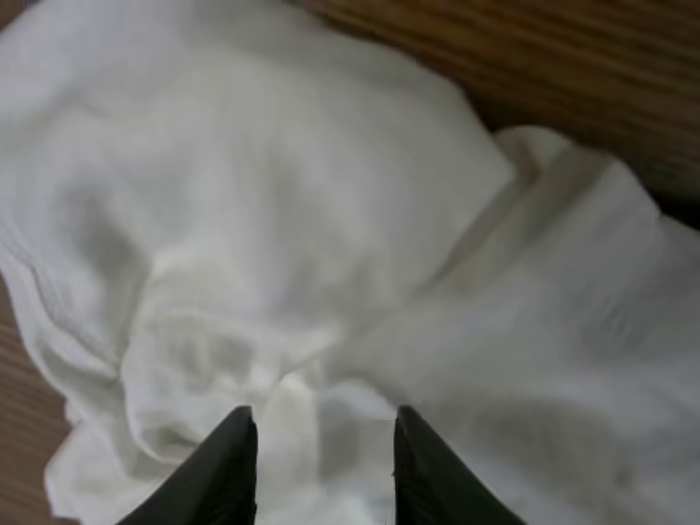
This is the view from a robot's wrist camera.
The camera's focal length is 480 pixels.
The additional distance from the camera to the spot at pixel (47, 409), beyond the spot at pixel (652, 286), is 6 centimetres.
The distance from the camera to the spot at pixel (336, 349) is 11 centimetres.
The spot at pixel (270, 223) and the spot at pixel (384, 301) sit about 3 centimetres from each other.
